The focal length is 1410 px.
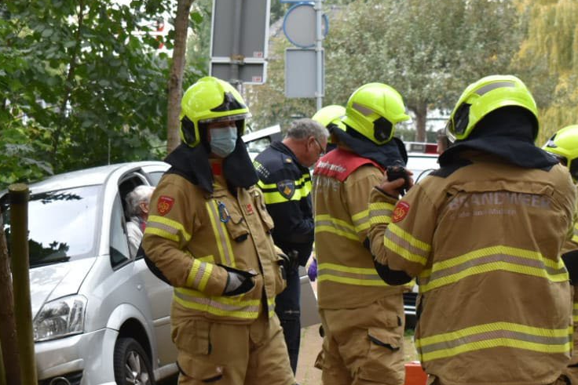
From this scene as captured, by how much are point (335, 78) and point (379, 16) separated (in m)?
2.54

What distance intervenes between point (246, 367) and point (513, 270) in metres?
1.65

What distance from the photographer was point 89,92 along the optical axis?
42.2ft

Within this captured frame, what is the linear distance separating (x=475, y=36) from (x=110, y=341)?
38.8 m

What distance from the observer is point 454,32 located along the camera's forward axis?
46.4 meters

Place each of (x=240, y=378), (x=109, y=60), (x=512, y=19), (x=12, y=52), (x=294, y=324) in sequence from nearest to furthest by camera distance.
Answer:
(x=240, y=378)
(x=294, y=324)
(x=12, y=52)
(x=109, y=60)
(x=512, y=19)

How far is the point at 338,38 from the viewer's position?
4813 centimetres

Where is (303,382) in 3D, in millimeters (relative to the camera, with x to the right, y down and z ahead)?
(114, 1478, 10922)

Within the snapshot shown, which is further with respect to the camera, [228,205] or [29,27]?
[29,27]

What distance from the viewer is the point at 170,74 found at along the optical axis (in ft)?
42.2

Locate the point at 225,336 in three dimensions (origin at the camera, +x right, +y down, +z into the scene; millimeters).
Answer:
(-266, 608, 5907)

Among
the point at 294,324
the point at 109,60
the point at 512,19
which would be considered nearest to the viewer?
the point at 294,324

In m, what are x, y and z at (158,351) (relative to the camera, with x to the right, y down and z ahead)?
(-0.90, 1.10, 9.66)

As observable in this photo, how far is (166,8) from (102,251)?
2475mm

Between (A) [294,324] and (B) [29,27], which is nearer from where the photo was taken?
(A) [294,324]

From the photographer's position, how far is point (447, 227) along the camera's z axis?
4.82 meters

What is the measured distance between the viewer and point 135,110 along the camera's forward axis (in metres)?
13.2

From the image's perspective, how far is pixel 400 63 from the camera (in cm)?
4641

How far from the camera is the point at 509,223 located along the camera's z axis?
15.6ft

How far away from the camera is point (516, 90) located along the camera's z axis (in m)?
4.87

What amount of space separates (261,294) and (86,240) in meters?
3.57

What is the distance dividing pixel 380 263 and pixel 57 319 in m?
3.99
